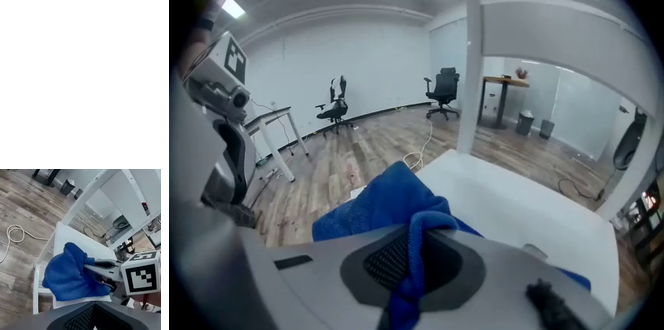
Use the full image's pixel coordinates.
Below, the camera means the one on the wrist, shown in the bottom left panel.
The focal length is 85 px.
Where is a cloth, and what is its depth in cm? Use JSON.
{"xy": [67, 276], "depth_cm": 19.6}
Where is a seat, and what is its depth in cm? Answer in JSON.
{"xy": [60, 238], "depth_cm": 26.5}
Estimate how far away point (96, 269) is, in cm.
21.0
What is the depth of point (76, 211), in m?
0.288
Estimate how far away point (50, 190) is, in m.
1.283
